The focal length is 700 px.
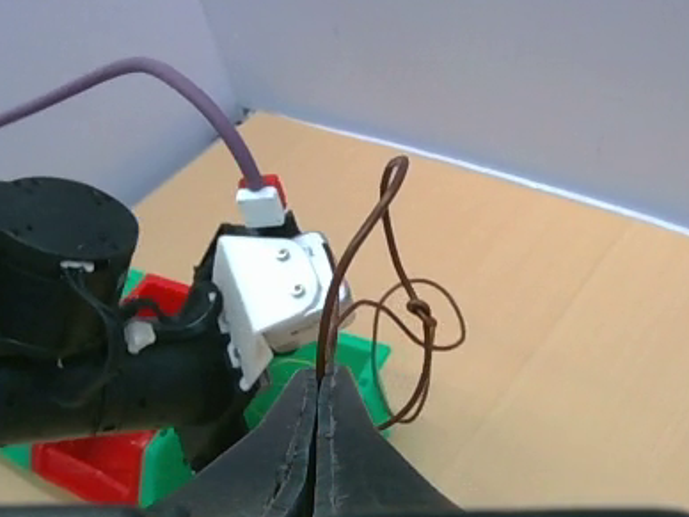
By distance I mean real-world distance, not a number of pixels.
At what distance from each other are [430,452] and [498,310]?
0.478 feet

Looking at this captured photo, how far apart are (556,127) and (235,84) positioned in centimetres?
47.2

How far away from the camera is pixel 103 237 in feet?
0.915

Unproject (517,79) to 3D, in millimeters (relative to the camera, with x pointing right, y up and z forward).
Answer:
(157, 162, 642)

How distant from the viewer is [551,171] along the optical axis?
2.250ft

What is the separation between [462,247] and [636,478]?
266mm

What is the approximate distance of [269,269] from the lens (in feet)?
1.010

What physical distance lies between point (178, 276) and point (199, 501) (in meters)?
0.661

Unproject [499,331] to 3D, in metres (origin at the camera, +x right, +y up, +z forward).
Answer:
(0.127, -0.060, 0.574)

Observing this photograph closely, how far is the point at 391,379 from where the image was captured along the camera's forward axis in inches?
22.12

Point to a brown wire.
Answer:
[329,318]

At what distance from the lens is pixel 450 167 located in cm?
75.0

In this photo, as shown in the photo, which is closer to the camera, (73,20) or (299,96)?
(73,20)

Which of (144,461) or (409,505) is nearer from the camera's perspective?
(409,505)

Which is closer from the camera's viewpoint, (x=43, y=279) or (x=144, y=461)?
(x=43, y=279)

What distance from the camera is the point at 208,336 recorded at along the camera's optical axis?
0.346m

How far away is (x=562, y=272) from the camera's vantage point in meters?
0.605

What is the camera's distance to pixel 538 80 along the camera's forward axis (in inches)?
24.67
